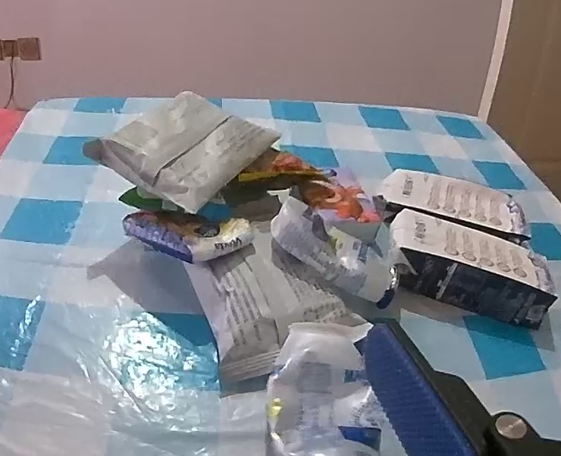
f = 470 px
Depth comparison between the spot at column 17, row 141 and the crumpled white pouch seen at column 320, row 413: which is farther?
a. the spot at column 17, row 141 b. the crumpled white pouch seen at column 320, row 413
a
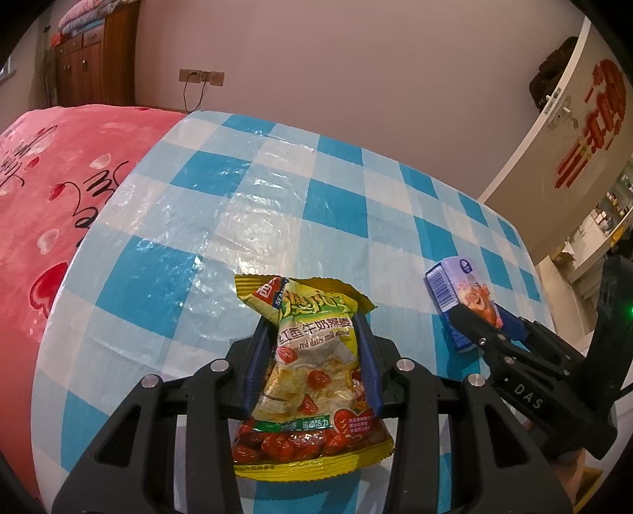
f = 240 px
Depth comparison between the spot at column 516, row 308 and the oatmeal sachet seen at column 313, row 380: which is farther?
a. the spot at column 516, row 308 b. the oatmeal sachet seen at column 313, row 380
a
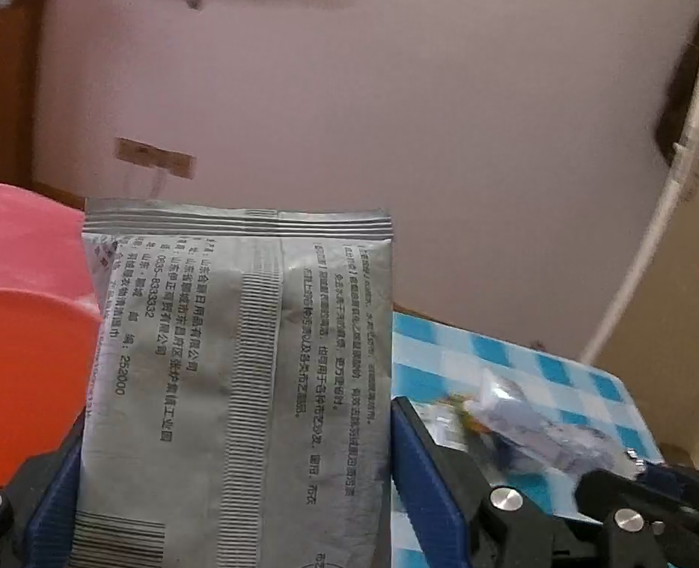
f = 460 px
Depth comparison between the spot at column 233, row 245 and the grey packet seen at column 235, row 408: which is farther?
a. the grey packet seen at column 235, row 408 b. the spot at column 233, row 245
b
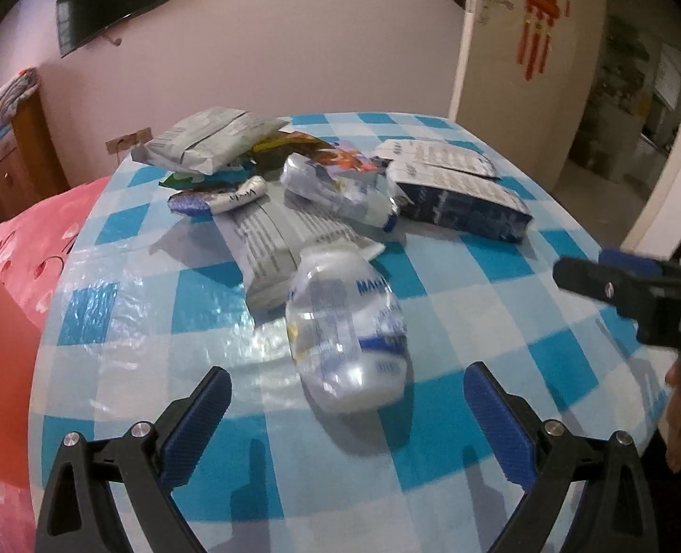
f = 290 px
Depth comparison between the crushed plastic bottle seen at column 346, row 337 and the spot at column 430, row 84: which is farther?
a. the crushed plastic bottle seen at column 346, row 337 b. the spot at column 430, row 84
b
